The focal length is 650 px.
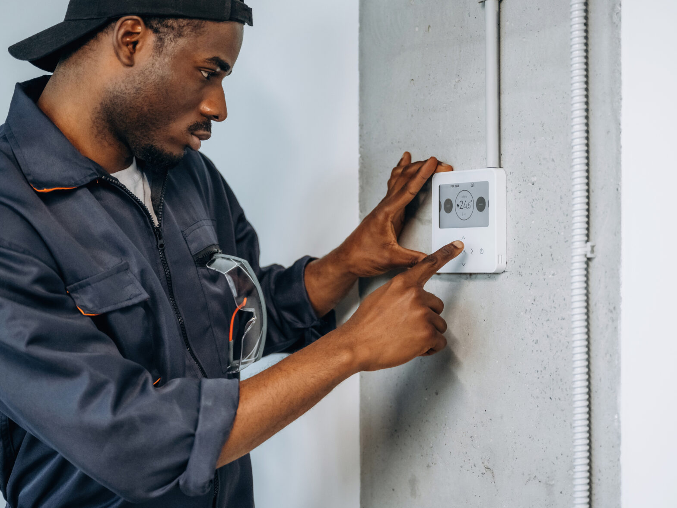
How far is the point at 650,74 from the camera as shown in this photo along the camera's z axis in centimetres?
77

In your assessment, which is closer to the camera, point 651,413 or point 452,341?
point 651,413

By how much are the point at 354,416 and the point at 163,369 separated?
0.40 meters

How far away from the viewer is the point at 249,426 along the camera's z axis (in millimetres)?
764

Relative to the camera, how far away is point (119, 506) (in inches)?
33.2

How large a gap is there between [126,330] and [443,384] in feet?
1.51

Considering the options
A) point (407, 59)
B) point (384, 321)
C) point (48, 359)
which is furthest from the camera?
point (407, 59)

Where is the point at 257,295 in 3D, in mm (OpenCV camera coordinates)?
(-128, 65, 1021)

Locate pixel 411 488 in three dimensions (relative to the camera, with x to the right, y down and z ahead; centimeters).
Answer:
(11, 36, 103)

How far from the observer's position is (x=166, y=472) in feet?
2.40

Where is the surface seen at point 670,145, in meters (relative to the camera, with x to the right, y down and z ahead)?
(0.39, -0.13, 0.78)

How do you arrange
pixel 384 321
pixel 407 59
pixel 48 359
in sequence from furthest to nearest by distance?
pixel 407 59, pixel 384 321, pixel 48 359

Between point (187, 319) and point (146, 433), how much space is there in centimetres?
25

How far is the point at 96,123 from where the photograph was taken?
2.93ft

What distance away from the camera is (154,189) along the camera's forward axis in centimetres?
100

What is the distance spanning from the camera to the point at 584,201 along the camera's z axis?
79cm

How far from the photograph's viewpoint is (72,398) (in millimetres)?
703

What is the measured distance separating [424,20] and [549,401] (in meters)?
0.58

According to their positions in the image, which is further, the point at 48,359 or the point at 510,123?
the point at 510,123

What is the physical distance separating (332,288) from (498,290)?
289 millimetres

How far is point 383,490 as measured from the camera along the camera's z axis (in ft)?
3.54

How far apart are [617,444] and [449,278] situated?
0.31 metres
